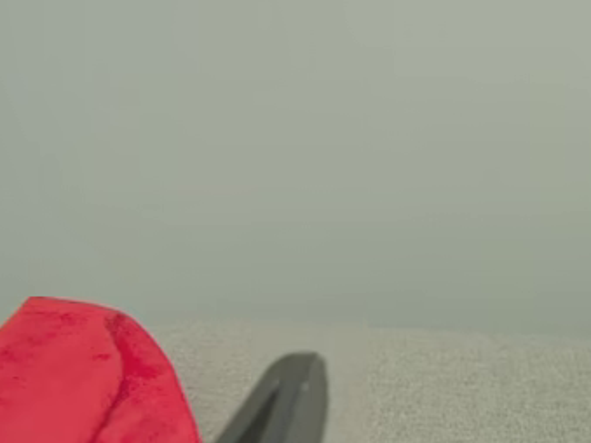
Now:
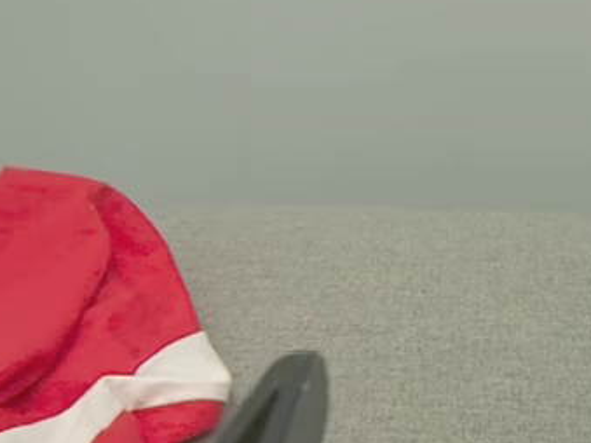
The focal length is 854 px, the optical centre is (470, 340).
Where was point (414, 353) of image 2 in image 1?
out of view
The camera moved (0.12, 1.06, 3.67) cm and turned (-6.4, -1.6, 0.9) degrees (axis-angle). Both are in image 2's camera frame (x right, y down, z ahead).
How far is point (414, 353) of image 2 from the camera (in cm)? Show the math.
Same point in image 1: out of view, so can't triangulate
Depth by eye: about 32.9 cm
